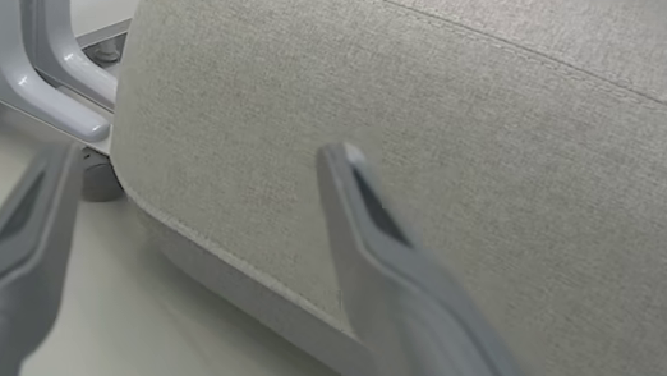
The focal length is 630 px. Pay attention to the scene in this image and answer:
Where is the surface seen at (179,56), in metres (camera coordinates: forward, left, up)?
(0.407, 0.103, 0.089)

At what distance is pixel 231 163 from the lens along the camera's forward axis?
419 millimetres

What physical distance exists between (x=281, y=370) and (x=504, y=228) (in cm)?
27.3

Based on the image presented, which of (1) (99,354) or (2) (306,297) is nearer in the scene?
(2) (306,297)

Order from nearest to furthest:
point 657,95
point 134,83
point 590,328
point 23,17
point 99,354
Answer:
point 657,95 < point 590,328 < point 134,83 < point 99,354 < point 23,17

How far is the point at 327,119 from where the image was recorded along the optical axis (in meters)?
0.37

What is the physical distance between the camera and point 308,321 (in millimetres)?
468

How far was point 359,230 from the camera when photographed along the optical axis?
0.08 m

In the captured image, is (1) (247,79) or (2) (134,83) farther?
(2) (134,83)

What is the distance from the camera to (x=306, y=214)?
1.348 feet

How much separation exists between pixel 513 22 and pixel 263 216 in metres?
0.20

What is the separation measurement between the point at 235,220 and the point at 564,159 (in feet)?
0.70

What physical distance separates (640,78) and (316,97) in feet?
0.54

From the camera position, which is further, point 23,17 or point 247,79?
point 23,17

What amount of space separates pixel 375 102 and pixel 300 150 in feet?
0.19

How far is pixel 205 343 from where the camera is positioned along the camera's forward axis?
1.811 ft

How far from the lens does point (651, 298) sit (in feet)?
1.12

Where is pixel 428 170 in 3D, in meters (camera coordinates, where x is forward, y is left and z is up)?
(0.361, -0.051, 0.011)

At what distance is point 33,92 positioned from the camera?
2.072 ft

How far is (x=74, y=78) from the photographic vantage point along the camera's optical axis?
683 millimetres

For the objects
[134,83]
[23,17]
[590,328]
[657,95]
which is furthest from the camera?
[23,17]

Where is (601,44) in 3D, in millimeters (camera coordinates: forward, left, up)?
(341, -136, 75)

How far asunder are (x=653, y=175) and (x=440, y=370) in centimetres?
29.5
